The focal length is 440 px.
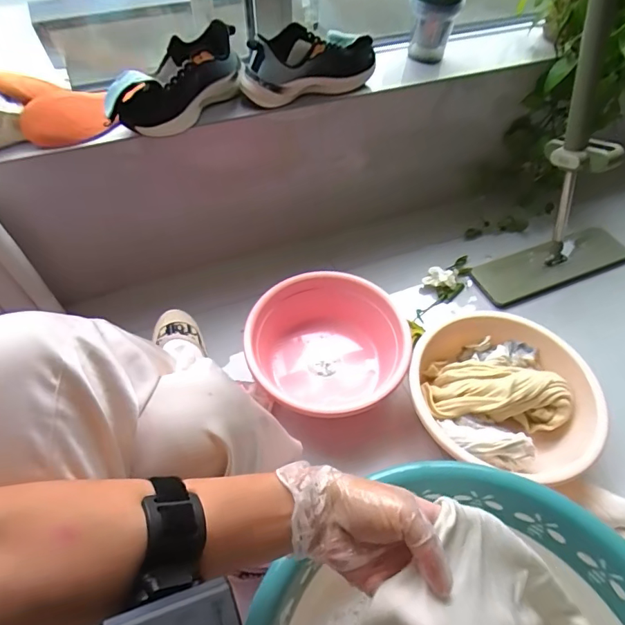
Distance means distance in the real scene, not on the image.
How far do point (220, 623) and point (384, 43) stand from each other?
109.7cm

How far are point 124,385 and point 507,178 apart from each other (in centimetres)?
116.3

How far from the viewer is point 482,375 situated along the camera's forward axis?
0.809m

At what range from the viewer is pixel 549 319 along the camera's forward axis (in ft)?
3.281

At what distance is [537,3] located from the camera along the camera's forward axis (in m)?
1.007

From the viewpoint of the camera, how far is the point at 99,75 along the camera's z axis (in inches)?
32.61

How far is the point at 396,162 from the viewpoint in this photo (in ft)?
4.120

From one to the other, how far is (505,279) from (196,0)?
3.225 feet

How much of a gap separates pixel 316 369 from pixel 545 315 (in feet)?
1.779

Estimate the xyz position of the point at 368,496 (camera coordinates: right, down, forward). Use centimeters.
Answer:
(4.0, 12.9, 31.0)

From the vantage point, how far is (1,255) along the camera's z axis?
2.504ft

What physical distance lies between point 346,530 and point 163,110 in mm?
699

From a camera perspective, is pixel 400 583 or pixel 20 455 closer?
pixel 20 455

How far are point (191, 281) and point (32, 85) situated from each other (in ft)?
1.535

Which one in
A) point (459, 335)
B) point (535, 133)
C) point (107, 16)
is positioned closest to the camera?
point (459, 335)

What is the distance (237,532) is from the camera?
28.8cm

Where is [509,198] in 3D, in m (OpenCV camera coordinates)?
(0.526, -0.306, 1.183)

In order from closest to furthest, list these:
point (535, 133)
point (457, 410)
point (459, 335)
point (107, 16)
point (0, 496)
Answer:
point (0, 496)
point (457, 410)
point (459, 335)
point (107, 16)
point (535, 133)

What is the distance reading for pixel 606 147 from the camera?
89.6 centimetres

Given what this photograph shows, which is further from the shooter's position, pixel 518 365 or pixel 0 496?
pixel 518 365

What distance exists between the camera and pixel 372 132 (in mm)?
1253

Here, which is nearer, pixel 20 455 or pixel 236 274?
pixel 20 455

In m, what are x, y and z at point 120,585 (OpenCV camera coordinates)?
(-0.104, 0.148, 0.239)
